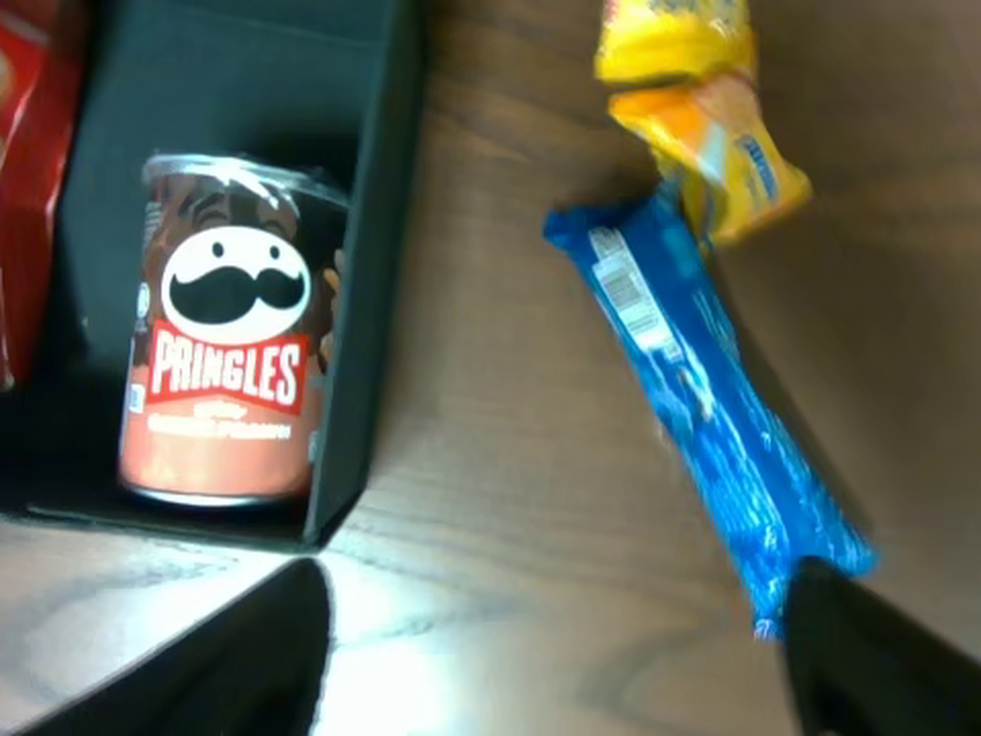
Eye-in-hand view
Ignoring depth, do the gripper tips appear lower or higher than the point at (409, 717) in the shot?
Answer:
higher
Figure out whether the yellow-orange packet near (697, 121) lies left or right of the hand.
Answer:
right
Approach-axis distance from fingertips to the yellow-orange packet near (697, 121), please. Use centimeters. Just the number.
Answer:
18.6
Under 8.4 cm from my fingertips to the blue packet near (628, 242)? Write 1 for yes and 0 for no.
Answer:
0
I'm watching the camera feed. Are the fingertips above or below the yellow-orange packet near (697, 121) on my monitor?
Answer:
below
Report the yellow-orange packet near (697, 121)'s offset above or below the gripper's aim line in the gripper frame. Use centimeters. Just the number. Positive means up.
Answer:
5.2
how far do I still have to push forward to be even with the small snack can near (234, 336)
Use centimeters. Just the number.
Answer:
10.7
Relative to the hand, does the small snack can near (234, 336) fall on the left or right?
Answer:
left
